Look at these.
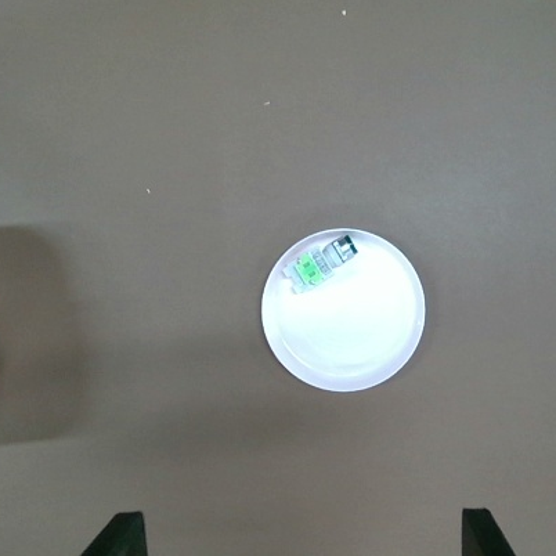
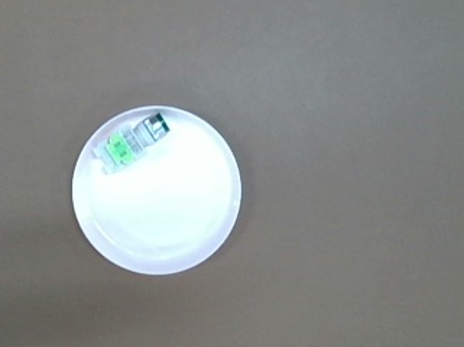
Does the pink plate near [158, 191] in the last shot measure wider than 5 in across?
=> Yes
